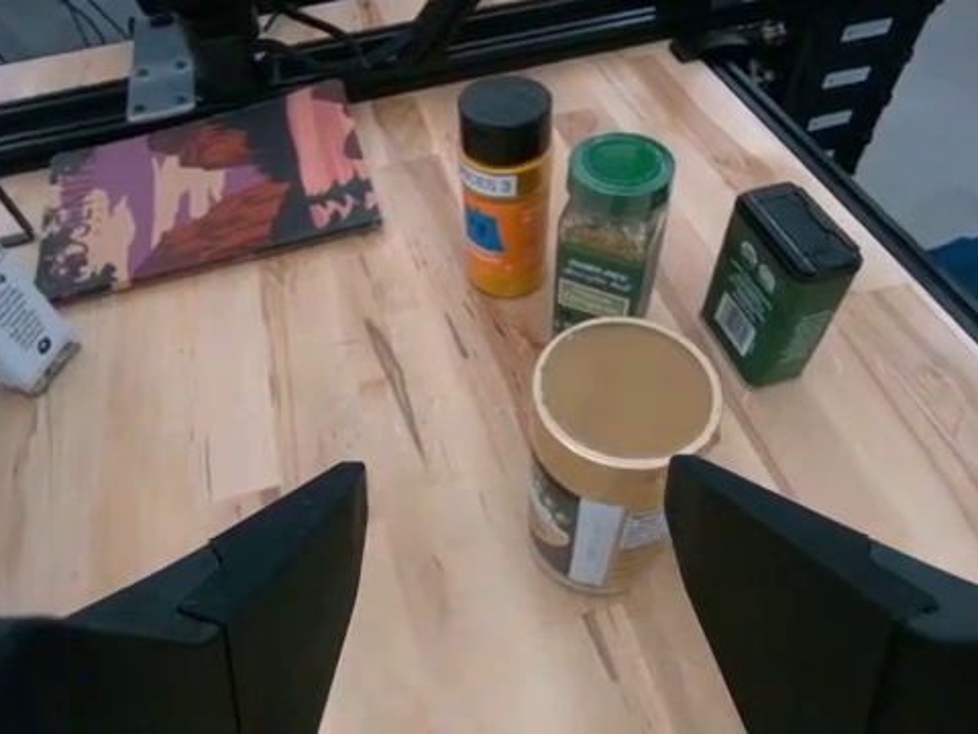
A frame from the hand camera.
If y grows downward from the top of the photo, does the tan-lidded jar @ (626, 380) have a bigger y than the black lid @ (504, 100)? yes
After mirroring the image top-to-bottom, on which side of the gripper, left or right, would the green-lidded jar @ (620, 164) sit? right
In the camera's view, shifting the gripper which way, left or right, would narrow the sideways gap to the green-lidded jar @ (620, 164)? right
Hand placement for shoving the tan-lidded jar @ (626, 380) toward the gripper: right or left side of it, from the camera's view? right
